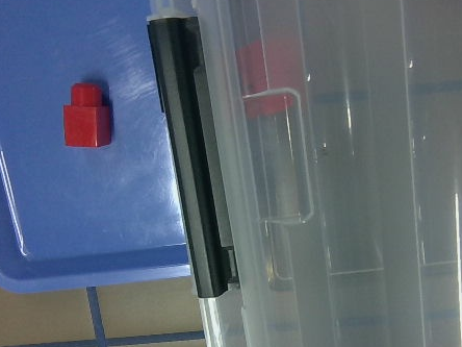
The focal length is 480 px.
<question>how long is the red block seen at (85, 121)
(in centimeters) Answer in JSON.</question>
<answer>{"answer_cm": 6.0}</answer>
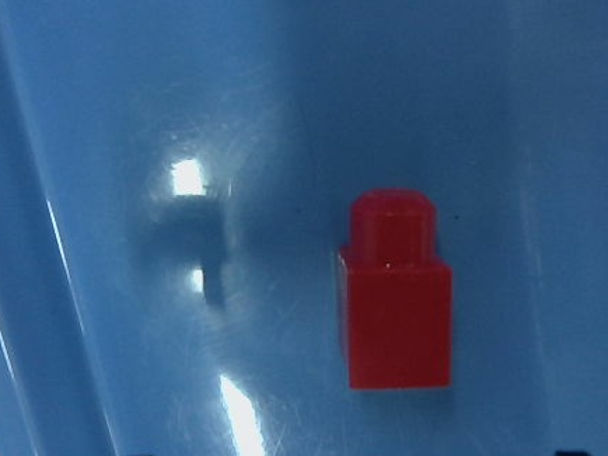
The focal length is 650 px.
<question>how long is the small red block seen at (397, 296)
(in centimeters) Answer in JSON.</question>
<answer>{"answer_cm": 6.1}</answer>
